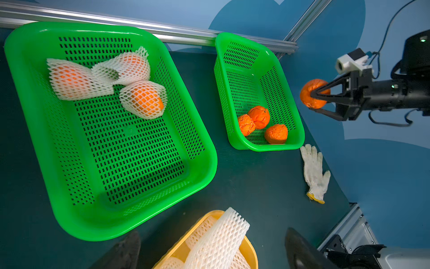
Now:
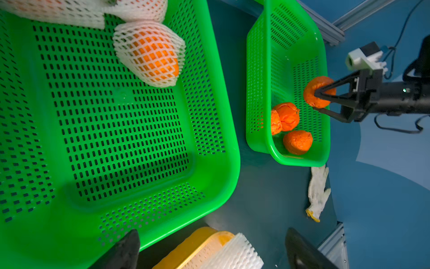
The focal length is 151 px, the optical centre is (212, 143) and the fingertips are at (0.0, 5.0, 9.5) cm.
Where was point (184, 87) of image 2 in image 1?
[171, 115]
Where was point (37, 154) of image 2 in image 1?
[83, 174]
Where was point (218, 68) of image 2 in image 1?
[187, 95]
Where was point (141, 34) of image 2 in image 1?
[135, 89]
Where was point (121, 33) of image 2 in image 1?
[124, 92]
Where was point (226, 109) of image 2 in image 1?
[198, 120]
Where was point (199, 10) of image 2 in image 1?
[168, 65]
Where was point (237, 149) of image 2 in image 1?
[212, 145]
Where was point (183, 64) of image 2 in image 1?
[167, 100]
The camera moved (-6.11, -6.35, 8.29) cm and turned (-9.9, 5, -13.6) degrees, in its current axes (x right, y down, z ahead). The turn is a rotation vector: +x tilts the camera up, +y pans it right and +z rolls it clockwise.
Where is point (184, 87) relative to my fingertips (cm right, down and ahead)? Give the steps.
In image 1: (171, 115)
Lens distortion: small, but non-square pixels can throw off triangulation
Depth by eye: about 27.4 cm
Right of the camera: about -5.0 cm
Down from the camera: about -9.6 cm
From the fingertips = (right, down, depth) - fingertips = (-5.0, -9.6, 27.4) - (0.0, 5.0, 9.5) = (-5.0, -14.6, 17.9) cm
If I closed now, would that point be between the fingertips? no
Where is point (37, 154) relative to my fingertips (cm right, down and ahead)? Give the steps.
In image 1: (83, 174)
Lens distortion: small
Corrected for the turn = (83, 174) rotated by (9.9, -5, 13.6) degrees = (58, 114)
Shift in y = 114 - 154 = -40 px
Pixels from centre = 114 - 143 = -29 px
Depth = (focal length * move down - pixels from centre * move ahead) / shift = (151 * (-6.35) - (-29) * 8.29) / (-40) = (-958.85 - (-240.41)) / (-40) = -718.44 / (-40) = 18.0 cm
Right of the camera: about -20.9 cm
Down from the camera: about 1.0 cm
From the fingertips = (right, down, depth) - fingertips = (-20.9, 1.0, 18.0) - (0.0, 5.0, 9.5) = (-20.9, -4.0, 8.5) cm
If I closed now, would that point be between the fingertips? no
